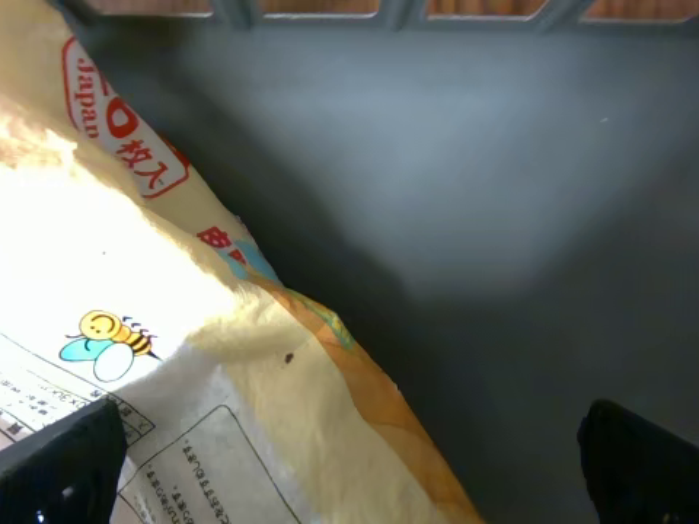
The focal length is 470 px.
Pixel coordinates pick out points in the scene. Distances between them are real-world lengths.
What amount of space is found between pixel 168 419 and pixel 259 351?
0.075 feet

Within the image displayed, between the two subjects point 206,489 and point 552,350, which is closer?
point 206,489

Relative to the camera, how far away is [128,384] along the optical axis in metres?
0.092

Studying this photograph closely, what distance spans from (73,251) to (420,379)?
9.6 centimetres

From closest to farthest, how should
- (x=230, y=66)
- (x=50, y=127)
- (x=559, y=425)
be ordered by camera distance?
1. (x=50, y=127)
2. (x=230, y=66)
3. (x=559, y=425)

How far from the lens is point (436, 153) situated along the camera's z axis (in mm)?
130

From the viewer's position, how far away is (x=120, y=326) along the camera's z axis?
3.67 inches

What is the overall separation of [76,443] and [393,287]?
85mm

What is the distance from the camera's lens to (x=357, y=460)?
0.090 metres

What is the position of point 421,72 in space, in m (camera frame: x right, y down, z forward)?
(0.019, -0.049, 0.123)

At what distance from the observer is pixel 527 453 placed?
0.473ft

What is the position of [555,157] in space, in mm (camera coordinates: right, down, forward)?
(57, -29, 131)

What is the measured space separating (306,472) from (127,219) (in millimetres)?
58

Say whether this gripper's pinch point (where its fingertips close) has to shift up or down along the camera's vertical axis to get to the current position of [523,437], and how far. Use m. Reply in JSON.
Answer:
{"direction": "down", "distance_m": 0.020}

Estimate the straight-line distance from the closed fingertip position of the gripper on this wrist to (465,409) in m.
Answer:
0.060

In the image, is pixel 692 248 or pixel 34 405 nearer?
pixel 34 405

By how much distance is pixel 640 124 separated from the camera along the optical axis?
0.427ft

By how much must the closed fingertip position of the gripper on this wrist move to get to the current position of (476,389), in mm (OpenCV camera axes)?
(39, 4, 46)

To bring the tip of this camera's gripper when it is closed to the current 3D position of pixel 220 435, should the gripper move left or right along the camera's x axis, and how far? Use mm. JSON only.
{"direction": "left", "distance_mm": 23}

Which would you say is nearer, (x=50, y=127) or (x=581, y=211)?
(x=50, y=127)

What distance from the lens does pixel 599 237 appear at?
13.5cm

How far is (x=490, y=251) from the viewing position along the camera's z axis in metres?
0.135

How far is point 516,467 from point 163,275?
119mm

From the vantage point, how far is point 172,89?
0.125 meters

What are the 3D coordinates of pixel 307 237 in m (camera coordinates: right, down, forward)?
(-0.012, -0.007, 0.133)

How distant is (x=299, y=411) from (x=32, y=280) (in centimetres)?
5.9

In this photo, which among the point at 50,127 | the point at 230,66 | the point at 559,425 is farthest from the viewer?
the point at 559,425
